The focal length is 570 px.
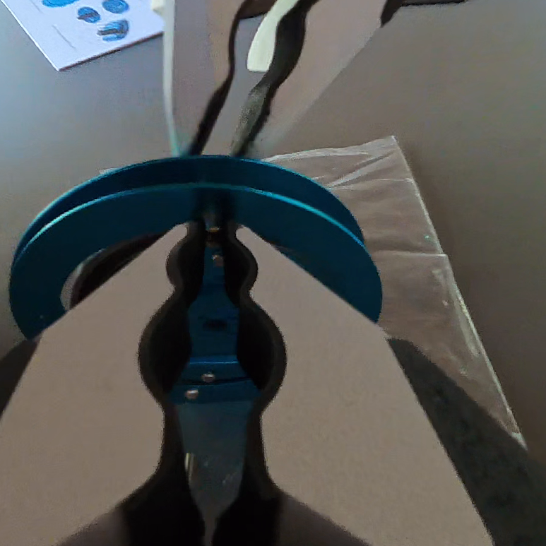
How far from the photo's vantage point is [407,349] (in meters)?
0.10

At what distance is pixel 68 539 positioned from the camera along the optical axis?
6.2cm

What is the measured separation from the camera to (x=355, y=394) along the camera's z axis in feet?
0.28

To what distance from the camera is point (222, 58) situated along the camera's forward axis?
0.492 ft

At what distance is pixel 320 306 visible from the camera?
0.10 metres

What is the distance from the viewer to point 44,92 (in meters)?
0.41
